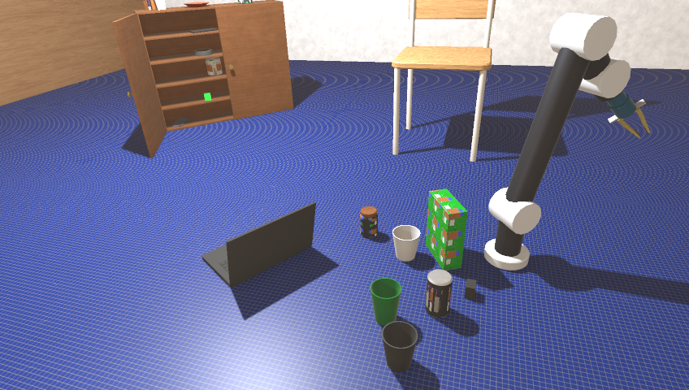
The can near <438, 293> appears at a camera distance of 112 centimetres.
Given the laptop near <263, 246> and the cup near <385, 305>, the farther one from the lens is the laptop.
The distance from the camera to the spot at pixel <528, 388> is 96 centimetres.
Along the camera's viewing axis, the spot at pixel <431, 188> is 181 centimetres out.
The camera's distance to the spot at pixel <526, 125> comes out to 244 centimetres.
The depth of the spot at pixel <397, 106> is 202 centimetres.
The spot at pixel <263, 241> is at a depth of 128 centimetres.
